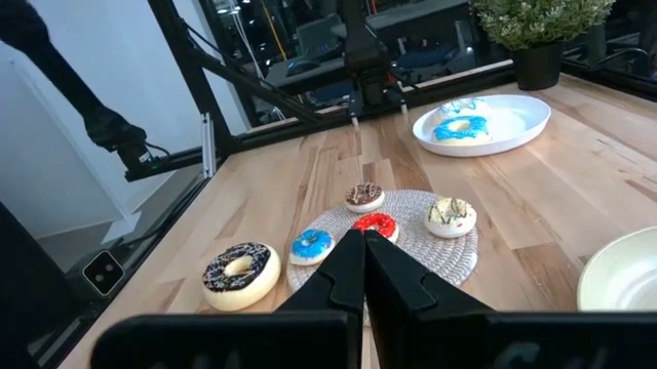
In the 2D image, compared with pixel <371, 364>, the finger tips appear higher.
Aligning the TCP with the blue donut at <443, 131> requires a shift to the right.
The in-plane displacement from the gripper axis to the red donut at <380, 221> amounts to 3.5 centimeters right and 9.6 centimeters down.
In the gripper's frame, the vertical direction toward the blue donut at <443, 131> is down.
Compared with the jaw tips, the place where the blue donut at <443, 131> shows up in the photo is higher.
